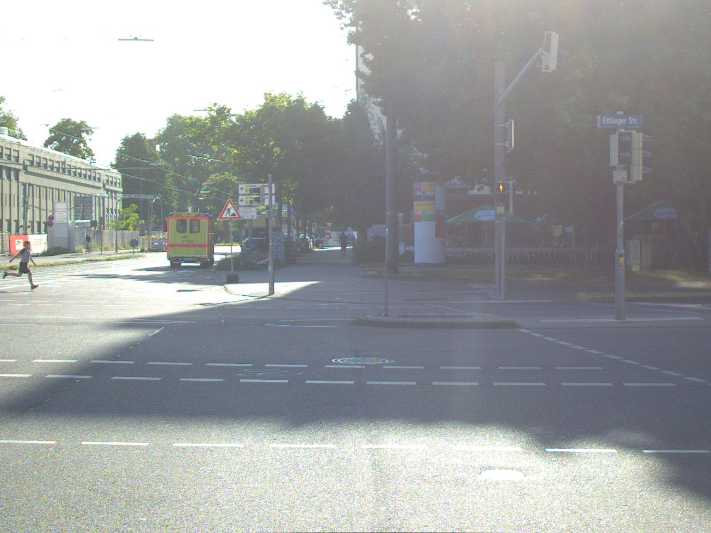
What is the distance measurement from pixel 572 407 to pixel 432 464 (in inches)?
162

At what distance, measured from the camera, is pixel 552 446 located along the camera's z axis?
1177 cm

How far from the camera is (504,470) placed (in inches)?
413

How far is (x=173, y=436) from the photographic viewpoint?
39.4ft

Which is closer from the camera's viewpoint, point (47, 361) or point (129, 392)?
point (129, 392)

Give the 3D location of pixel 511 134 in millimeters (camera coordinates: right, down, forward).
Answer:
(4172, -3492, 40574)

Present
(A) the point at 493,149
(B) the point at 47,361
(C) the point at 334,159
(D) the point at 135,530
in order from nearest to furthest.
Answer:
(D) the point at 135,530 → (B) the point at 47,361 → (A) the point at 493,149 → (C) the point at 334,159

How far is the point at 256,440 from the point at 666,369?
775cm

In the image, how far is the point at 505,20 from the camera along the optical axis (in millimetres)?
46706

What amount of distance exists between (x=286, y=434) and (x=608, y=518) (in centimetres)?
391

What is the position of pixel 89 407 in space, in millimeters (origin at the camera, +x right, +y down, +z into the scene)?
(-2407, 1271, 13787)

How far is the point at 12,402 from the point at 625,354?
8.91 m

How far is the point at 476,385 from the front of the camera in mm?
16385

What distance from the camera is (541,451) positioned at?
1151 centimetres

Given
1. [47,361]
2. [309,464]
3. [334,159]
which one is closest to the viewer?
[309,464]

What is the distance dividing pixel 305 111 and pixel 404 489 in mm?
67618

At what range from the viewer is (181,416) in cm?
1334

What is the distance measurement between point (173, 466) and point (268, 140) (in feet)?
220

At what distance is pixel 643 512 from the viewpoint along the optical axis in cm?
897

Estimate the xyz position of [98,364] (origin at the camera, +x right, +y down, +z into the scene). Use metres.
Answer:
(-3.02, 1.14, 17.93)

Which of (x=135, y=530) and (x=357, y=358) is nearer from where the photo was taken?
(x=135, y=530)

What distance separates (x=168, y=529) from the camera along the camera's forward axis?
8.19m

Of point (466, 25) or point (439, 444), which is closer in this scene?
point (439, 444)
